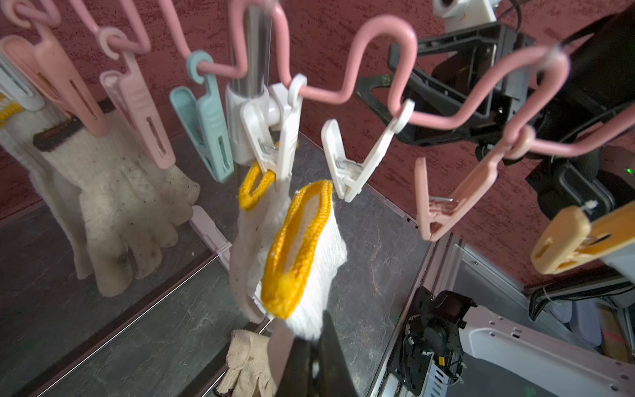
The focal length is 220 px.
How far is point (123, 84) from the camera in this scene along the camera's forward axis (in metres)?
0.129

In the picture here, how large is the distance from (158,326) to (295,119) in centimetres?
45.8

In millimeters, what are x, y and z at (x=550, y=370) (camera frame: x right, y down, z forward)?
(293, 203, 277)

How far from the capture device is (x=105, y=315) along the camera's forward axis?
38.6cm

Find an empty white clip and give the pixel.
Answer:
(347,171)

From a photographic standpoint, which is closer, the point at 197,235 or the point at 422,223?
the point at 422,223

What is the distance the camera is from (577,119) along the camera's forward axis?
19.9 centimetres

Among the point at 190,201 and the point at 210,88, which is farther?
the point at 190,201

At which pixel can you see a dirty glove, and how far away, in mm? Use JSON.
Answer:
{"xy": [113, 206], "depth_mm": 221}

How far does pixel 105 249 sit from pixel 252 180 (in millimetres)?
209

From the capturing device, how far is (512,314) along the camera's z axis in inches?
22.83

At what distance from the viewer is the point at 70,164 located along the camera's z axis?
184 millimetres

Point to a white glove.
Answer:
(303, 247)

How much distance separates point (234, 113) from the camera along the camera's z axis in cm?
13.3

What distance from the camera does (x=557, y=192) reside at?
0.197m

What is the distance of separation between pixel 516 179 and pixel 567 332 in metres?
0.432

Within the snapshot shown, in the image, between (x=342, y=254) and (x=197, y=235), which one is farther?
(x=197, y=235)

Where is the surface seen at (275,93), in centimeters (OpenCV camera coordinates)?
(-2.6, -6.3, 14.6)

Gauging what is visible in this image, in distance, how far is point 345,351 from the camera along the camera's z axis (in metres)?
0.444

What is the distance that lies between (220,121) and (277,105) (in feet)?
0.122
